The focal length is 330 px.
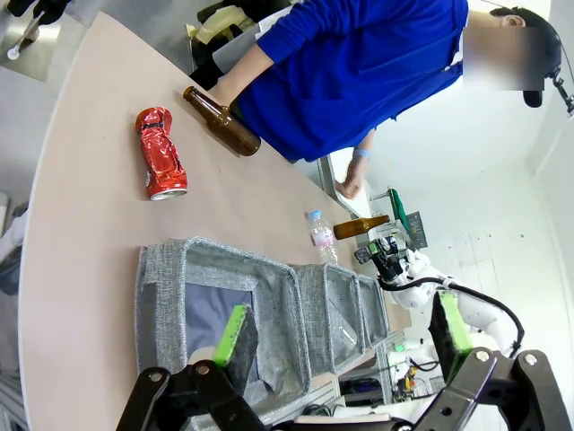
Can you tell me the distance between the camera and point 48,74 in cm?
106.5

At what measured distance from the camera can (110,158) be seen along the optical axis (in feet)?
1.187

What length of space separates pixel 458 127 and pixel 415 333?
79.65 inches

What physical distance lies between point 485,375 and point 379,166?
323.0cm

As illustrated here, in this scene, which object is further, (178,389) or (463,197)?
(463,197)

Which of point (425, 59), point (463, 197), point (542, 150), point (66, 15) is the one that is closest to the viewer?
point (425, 59)

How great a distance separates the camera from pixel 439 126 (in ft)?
8.193

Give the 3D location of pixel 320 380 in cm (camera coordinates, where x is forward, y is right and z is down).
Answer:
(70.0, 7.9, 37.5)

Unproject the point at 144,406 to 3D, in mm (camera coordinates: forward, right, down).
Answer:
(86, -46, 60)

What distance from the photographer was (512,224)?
10.152 feet

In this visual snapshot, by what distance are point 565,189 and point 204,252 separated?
3.518 m

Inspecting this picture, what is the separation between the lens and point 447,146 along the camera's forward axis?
2.811m

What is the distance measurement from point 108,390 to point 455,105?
268.6 centimetres

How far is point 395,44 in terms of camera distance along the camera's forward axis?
63.4cm

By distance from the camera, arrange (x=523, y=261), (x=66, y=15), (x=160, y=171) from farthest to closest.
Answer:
1. (x=523, y=261)
2. (x=66, y=15)
3. (x=160, y=171)

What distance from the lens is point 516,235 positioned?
3059 millimetres

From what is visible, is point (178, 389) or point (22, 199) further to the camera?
point (22, 199)

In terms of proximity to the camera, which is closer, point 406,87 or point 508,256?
point 406,87

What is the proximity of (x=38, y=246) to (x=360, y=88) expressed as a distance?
72.5 centimetres

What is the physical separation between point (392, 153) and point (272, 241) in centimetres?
255.3

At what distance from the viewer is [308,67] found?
2.369 feet

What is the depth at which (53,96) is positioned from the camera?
3.555 feet

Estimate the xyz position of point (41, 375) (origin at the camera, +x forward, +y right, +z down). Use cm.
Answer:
(21.4, -22.6, 14.3)
